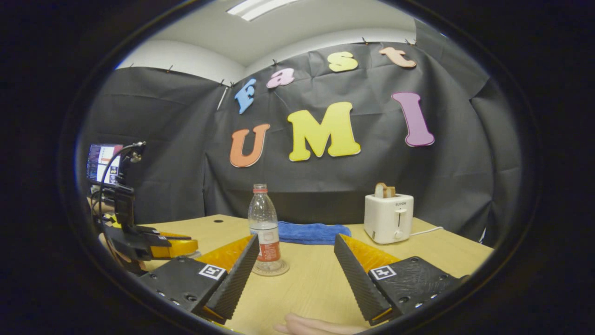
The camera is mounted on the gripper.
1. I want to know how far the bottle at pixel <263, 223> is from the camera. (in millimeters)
The camera is 273 mm from the bottle at pixel <263, 223>.
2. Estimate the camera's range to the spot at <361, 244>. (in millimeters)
Maybe 110 mm.
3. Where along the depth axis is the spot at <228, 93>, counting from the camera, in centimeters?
The spot at <228, 93> sits about 137.6 cm away.
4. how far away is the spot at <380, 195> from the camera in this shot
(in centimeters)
Maybe 45.8 cm.
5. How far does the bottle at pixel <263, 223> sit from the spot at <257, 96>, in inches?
Roughly 46.7 in.
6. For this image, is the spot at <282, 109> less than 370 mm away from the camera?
no
